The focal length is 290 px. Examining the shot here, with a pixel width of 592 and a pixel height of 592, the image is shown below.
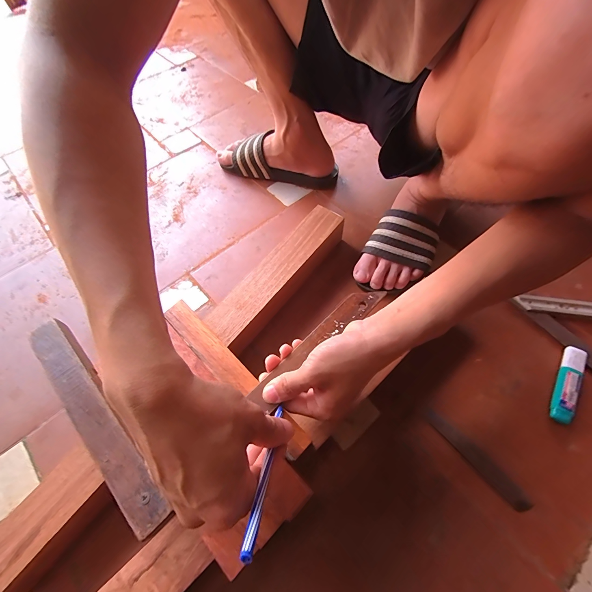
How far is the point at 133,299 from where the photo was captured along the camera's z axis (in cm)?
17.3

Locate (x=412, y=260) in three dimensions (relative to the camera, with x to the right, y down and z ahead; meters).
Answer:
(0.183, -0.056, 0.459)

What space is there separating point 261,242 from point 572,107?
18.08 inches

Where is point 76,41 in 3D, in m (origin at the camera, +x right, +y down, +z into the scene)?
(-0.137, -0.160, 0.183)

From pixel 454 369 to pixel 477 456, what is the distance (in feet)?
0.349

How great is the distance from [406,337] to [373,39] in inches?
10.36

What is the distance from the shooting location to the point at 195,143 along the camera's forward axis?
0.700m

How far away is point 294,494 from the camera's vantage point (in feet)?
0.829

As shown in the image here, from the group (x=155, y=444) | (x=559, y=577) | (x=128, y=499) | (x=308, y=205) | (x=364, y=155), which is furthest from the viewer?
(x=364, y=155)

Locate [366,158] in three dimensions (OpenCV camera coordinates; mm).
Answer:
(157, -303, 646)

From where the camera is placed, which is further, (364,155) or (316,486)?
(364,155)

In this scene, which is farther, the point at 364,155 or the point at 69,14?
the point at 364,155

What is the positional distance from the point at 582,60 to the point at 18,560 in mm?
548

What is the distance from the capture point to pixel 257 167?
1.949 feet

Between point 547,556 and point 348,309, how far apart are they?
0.337 m

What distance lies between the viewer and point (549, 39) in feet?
0.389

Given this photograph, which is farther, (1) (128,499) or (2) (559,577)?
(2) (559,577)

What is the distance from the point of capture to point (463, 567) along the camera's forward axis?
1.028ft

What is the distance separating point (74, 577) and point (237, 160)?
25.88 inches

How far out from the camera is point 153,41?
0.687 ft

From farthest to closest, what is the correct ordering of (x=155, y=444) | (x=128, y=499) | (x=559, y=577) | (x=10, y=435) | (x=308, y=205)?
(x=308, y=205), (x=10, y=435), (x=559, y=577), (x=128, y=499), (x=155, y=444)

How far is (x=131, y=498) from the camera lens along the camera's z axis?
0.251m

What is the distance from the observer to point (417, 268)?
1.510 ft
